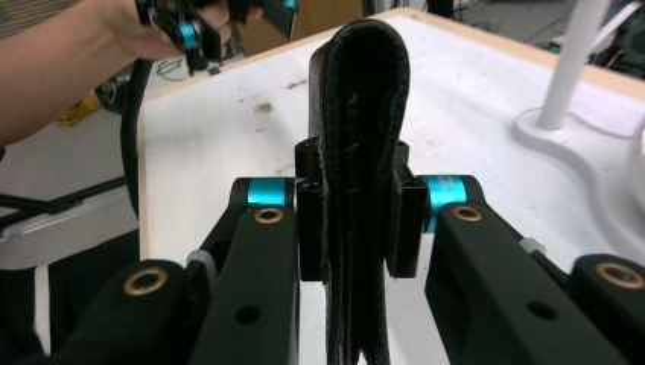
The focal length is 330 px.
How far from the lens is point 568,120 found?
316mm

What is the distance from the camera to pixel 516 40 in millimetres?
1933

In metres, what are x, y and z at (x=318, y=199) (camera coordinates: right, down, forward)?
(-0.001, 0.005, 0.084)

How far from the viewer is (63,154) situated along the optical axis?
1979 millimetres

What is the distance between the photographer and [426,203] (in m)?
0.086

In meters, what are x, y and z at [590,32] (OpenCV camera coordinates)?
(0.207, -0.115, 0.253)

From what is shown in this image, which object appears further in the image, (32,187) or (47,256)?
(32,187)

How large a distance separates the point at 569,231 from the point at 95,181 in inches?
77.86

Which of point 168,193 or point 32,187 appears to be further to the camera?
point 32,187

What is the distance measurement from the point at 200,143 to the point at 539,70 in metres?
0.440

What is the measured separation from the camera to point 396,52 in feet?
0.263

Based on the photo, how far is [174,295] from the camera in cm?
5.5

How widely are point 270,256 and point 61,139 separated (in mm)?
2693

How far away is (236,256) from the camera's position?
0.202 feet

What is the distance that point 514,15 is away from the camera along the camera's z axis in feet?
7.215

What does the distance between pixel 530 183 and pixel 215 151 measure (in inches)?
13.17

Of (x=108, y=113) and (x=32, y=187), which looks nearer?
(x=32, y=187)
